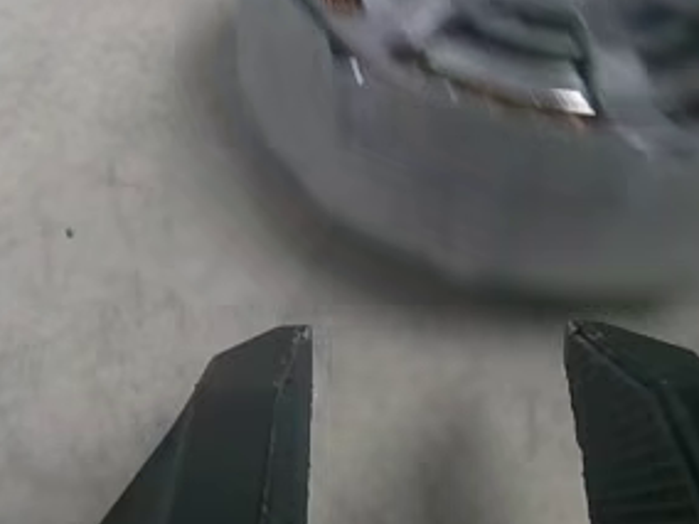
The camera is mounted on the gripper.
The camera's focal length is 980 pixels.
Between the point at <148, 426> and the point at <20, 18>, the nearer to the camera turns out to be the point at <148, 426>.
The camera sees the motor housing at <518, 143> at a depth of 0.106 m.
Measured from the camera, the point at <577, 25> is 0.141 m away.
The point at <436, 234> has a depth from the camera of 0.119 m.
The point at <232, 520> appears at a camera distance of 0.070 m.
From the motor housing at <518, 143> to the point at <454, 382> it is 0.033 m.
